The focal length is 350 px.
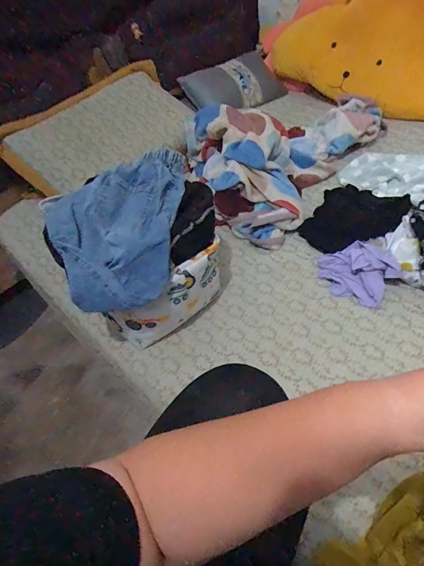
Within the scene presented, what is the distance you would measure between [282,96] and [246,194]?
0.755 m

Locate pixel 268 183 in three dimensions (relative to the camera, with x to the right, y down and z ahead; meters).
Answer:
(0.178, -0.311, 1.081)

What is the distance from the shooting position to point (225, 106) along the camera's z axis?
3.595 ft

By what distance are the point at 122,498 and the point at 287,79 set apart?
67.43 inches

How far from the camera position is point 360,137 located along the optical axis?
1.256 metres

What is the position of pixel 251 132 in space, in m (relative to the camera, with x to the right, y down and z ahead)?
(0.123, -0.465, 1.072)

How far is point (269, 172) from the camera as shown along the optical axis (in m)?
1.093

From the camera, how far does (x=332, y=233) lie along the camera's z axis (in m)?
1.064

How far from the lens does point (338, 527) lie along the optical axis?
1.964 ft

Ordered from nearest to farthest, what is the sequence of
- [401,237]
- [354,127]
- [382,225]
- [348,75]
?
[401,237] → [382,225] → [354,127] → [348,75]

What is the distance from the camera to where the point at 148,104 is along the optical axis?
1282 mm

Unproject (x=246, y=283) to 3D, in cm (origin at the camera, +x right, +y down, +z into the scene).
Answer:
(9.6, 0.1, 97.2)

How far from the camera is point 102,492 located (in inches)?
10.71

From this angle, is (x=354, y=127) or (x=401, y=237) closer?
(x=401, y=237)

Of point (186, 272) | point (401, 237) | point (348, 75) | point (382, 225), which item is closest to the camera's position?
point (186, 272)

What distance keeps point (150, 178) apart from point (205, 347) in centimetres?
42.8

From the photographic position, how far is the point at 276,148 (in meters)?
1.101

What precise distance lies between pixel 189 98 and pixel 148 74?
197mm

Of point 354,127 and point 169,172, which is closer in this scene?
point 169,172

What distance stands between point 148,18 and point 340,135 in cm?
87.3

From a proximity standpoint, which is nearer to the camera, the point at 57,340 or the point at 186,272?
the point at 186,272

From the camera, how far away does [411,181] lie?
1.092 meters

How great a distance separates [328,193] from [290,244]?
0.222 meters
